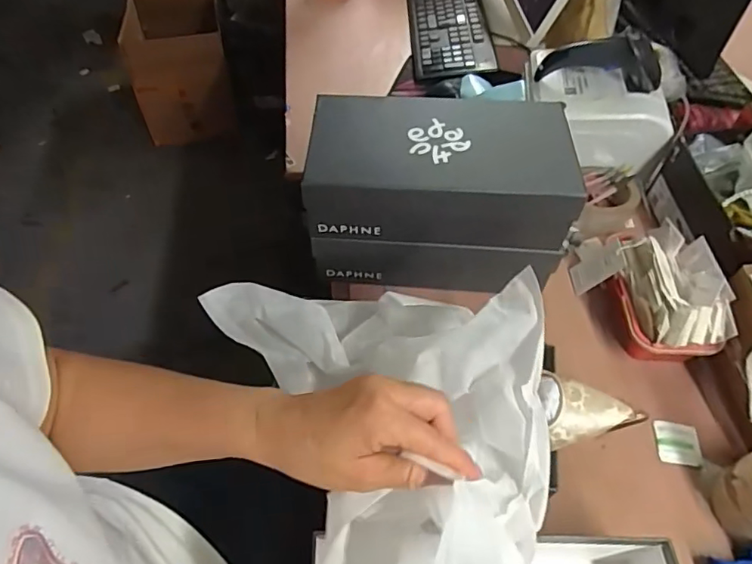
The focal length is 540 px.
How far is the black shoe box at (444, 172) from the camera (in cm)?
64.6
